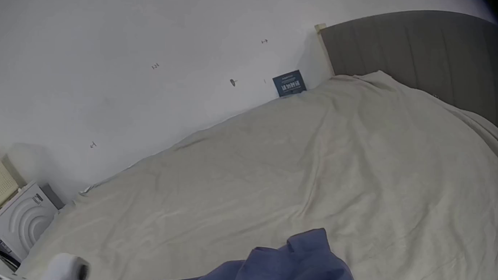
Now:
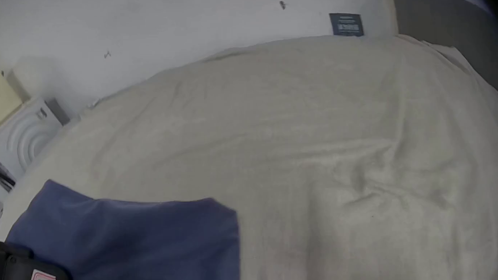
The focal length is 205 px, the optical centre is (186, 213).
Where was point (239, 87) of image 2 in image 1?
[202, 180]
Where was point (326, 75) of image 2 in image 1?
[264, 155]
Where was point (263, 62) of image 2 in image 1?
[220, 149]
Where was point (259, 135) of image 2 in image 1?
[214, 222]
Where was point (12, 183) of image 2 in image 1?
[17, 264]
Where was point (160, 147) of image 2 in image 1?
[151, 237]
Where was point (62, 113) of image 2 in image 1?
[56, 198]
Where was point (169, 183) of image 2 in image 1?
[161, 263]
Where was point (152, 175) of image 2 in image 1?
[149, 258]
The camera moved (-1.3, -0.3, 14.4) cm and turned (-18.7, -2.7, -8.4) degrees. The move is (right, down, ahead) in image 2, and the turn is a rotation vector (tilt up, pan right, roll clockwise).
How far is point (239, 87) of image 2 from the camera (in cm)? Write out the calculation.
In image 1: (202, 180)
Lens distortion: too large to triangulate
Estimated depth ≈ 35.9 cm
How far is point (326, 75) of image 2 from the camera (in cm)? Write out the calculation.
In image 1: (264, 155)
Lens distortion: too large to triangulate
Estimated depth ≈ 27.6 cm
